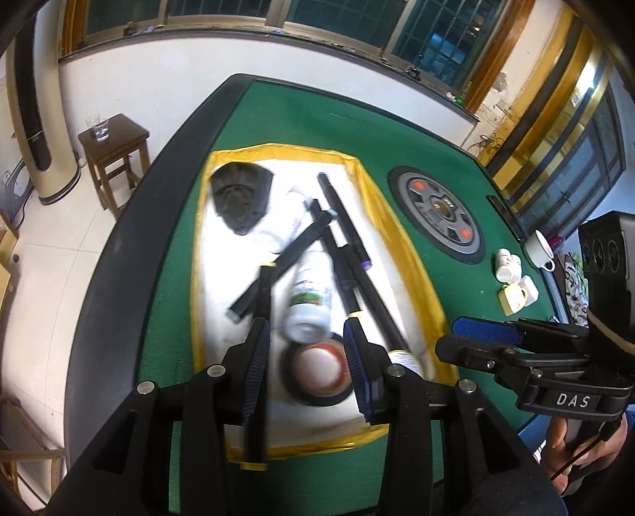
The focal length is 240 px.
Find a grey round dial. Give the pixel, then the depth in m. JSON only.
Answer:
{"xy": [437, 214], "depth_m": 0.369}

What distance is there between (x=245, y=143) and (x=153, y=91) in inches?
49.43

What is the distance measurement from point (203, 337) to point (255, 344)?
0.289ft

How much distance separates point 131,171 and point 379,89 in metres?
1.425

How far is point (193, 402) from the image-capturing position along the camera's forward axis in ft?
0.197

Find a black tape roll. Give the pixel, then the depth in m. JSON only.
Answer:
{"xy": [318, 372], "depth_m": 0.164}

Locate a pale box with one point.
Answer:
(516,298)

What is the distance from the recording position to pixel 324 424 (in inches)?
6.04

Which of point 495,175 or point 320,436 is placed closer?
point 320,436

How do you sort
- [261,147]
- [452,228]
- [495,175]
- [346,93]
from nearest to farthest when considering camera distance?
[261,147] < [452,228] < [346,93] < [495,175]

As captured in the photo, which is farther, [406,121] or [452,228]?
[406,121]

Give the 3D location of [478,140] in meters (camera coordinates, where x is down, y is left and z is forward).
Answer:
(-0.872, -1.237, 1.285)

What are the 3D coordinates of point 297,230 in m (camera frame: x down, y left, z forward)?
(-0.029, 0.009, 0.224)

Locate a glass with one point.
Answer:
[101, 131]

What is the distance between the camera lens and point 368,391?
70mm

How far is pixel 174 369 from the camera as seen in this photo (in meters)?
0.148

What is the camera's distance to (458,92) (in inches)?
42.34

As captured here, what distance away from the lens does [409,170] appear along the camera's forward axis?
1.417 ft

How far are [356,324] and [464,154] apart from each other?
0.901 m

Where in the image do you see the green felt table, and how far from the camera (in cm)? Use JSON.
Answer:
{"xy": [318, 119], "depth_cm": 44.6}

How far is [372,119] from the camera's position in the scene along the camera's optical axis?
0.549 m

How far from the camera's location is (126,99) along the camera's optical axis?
0.901m

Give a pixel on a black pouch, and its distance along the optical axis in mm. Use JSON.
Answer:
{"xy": [238, 199], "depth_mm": 208}
